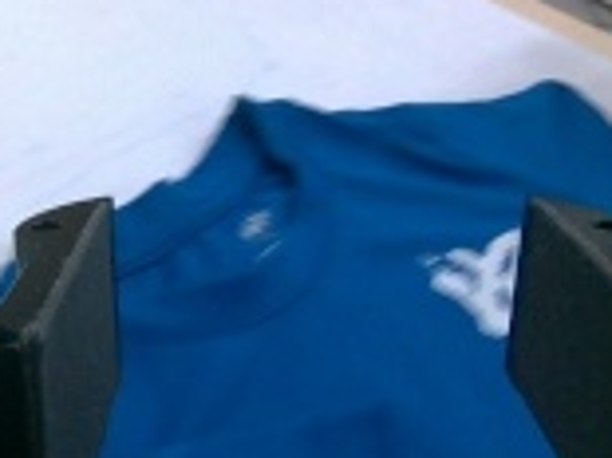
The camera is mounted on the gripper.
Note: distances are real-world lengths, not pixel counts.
Question: dist the spot at (x=594, y=13) to the spot at (x=17, y=69)? Tell me briefly.
Answer: Just about 257.2 centimeters.

Question: dist the spot at (x=428, y=159) to the spot at (x=357, y=45)? Tell me briefly.
Answer: Just about 11.1 centimeters.

Question: dist the spot at (x=195, y=167) to the spot at (x=61, y=223)? Tell me briefly.
Answer: Just about 22.0 centimeters.

Question: Tell me the distance from the viewpoint to the spot at (x=17, y=69). Tell me briefly.
Answer: About 34.0 centimeters.

Question: What's farther from the viewpoint: the spot at (x=195, y=167) or the spot at (x=594, y=13)? Tell me briefly.
Answer: The spot at (x=594, y=13) is deeper.

Question: Estimate depth: the spot at (x=25, y=124). Tell me briefly.
Answer: The spot at (x=25, y=124) sits about 31.3 centimeters away.

Question: Checking: how far is the spot at (x=357, y=45) from my camera right now? Tell me briefly.
Answer: Roughly 44.7 centimeters.

Question: What's the distance from my viewpoint to the spot at (x=61, y=223)? Tell me briefly.
Answer: I'd estimate 9.8 centimeters.

